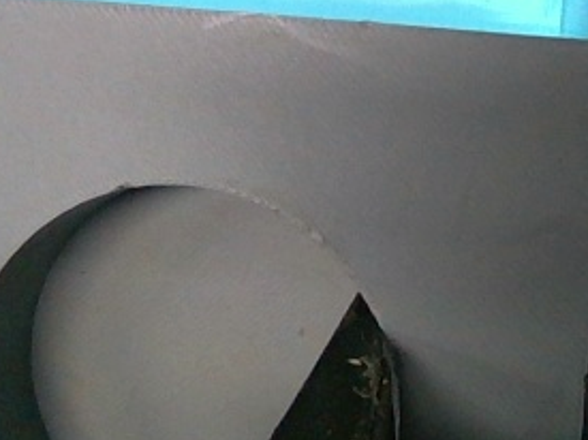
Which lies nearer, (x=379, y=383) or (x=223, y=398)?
(x=379, y=383)

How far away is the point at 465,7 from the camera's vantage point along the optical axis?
35.0 cm

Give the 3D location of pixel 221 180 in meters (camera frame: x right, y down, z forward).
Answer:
(-0.007, -0.004, 0.089)

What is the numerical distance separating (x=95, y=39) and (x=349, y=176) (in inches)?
1.21

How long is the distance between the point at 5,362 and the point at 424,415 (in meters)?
0.050

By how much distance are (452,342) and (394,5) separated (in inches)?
11.51

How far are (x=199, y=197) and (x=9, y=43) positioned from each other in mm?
26

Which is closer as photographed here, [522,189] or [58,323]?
[522,189]

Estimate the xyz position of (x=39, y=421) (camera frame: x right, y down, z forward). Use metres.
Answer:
(-0.030, 0.024, 0.110)

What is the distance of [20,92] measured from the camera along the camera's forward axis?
0.093 meters

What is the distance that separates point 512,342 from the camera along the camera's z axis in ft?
0.274

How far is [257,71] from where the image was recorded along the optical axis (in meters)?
0.086

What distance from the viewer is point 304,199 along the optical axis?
87 millimetres

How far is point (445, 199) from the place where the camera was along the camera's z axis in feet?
0.272

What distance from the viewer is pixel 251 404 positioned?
0.337 feet

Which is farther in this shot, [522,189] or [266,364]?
[266,364]

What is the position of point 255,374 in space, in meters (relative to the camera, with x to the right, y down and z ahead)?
(-0.004, 0.018, 0.102)

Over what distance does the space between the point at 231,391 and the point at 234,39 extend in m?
0.042

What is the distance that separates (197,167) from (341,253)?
17 millimetres

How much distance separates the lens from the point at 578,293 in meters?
0.082

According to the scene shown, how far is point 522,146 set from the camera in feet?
0.264
